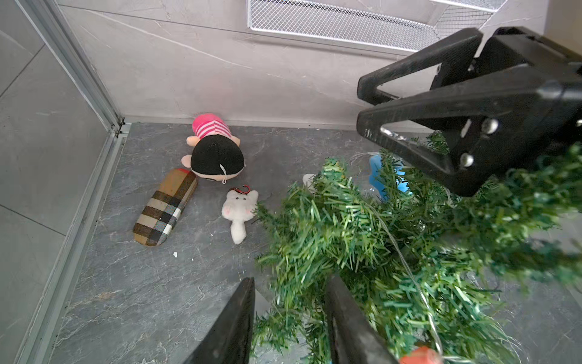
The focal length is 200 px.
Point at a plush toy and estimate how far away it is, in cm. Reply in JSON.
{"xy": [215, 161], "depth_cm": 43.1}
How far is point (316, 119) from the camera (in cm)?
67.3
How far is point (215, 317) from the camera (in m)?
0.358
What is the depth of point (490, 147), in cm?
10.2
